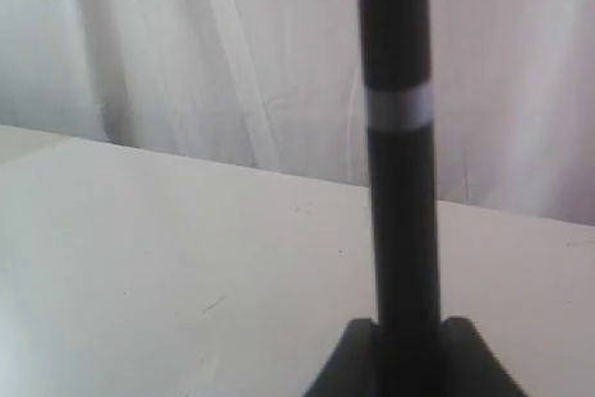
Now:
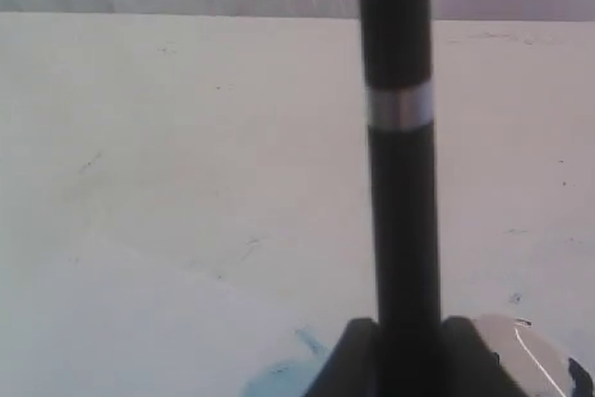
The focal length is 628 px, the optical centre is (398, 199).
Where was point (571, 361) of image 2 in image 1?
out of view
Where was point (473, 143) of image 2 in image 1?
[582, 351]
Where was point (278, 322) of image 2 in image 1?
out of view
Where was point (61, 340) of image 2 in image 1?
out of view
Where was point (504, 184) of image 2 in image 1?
out of view
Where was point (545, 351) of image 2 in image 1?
out of view
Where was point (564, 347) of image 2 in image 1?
out of view
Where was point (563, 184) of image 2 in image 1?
out of view
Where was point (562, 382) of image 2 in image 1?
out of view
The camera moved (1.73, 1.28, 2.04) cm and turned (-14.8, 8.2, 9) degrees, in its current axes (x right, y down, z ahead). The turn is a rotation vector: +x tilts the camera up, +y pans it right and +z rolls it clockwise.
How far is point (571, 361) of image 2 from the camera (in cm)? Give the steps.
In image 1: out of view, so can't triangulate
Depth ≈ 29.9 cm
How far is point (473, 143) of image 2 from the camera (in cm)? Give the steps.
In image 1: (582, 351)
Lens distortion: small
With the camera's turn undone = (582, 351) rotated by (14.8, -8.2, -9) degrees = (492, 162)
Shift in x = 492 − 473 = 19 px
Pixels from centre = 492 − 398 = 94 px
Depth = (focal length × move right − pixels from centre × move ahead) / shift = (628 × 1.73 − 94 × 2.04) / 19 = (1086.44 − 191.76) / 19 = 894.68 / 19 = 47.1 cm
